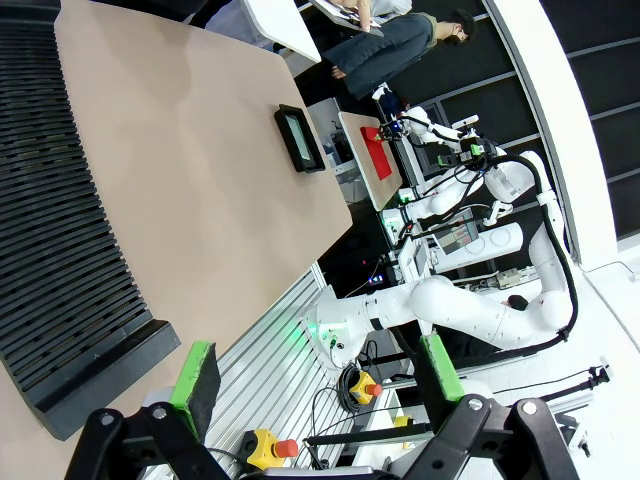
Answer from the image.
- closest to cam between the spot at pixel (234, 95) and the spot at pixel (594, 311)?
= spot at pixel (234, 95)
- How much distance separates the camera from the spot at pixel (627, 288)? Give it in m.
= 3.00
- The spot at pixel (428, 157) — depth? Give it in m.
= 4.66
- I'm wondering how far the spot at pixel (234, 95) is from the spot at pixel (497, 81). Give it in m.
= 4.46
- What's the distance between the spot at pixel (30, 390) and the spot at pixel (627, 288)? Give it in m.
= 4.66
- Which is nearer in depth, the spot at pixel (497, 81) or the spot at pixel (36, 225)?
= spot at pixel (36, 225)
